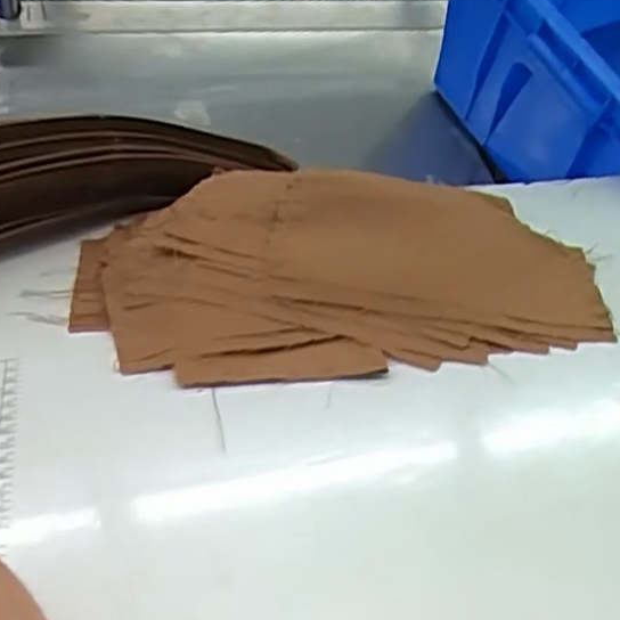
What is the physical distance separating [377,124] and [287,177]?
0.45 metres

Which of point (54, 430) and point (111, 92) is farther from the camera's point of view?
point (111, 92)

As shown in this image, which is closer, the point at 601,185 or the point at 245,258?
the point at 245,258

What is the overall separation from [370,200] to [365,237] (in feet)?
0.13

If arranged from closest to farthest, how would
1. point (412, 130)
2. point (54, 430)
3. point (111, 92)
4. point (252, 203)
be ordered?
point (54, 430), point (252, 203), point (111, 92), point (412, 130)

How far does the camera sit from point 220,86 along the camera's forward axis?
867 mm

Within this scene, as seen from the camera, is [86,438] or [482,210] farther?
[482,210]

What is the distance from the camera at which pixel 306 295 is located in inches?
18.13

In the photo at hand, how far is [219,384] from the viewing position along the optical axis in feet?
1.35

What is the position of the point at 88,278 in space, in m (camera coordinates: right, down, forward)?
(-0.131, -0.019, 0.481)

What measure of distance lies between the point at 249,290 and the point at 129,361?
7.9cm

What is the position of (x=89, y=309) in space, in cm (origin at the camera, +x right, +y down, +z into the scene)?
(-12.5, 0.0, 46.0)

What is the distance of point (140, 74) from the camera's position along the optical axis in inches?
33.24

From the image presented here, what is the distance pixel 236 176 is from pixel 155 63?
1.230 feet

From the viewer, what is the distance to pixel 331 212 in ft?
1.70

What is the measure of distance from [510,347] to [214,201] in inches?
8.19

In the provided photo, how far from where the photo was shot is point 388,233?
1.661 feet

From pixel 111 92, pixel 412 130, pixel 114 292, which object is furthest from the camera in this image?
pixel 412 130

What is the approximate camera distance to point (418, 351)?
441 millimetres

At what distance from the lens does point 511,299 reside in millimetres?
468

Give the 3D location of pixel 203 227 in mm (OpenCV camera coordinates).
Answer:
(-66, -51, 498)

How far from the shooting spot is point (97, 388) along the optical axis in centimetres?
40.8

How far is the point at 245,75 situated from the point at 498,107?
276mm
